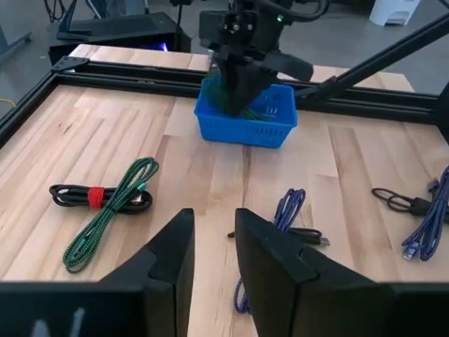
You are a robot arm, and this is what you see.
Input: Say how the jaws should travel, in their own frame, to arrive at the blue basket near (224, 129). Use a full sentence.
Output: The hand-frame displacement from the fingertips to the blue basket near (224, 129) is 4.3 centimeters right, 4.1 centimeters down and 35.0 centimeters forward.
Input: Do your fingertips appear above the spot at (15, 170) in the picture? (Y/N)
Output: N.
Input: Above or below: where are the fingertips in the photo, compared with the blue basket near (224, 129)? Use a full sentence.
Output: In the photo, the fingertips are below the blue basket near (224, 129).
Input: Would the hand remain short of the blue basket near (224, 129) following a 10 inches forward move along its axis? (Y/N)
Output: Y
